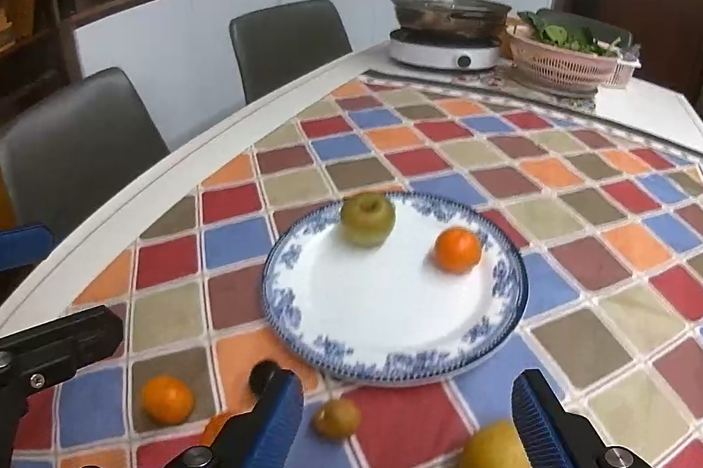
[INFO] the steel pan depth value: 679 mm
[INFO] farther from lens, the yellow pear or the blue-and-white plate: the blue-and-white plate
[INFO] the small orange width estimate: 41 mm
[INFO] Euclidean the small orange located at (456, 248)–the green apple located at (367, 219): 78 mm
